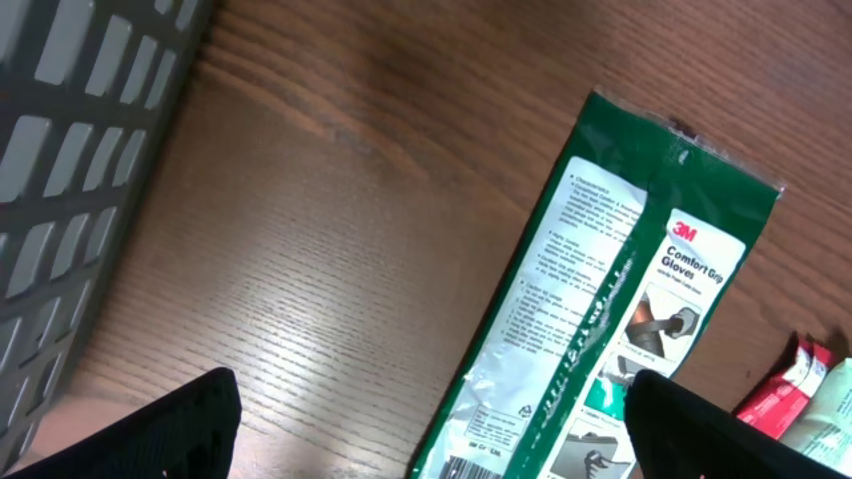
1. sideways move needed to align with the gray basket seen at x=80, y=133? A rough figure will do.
5 in left.
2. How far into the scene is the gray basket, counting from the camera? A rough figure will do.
~6 in.
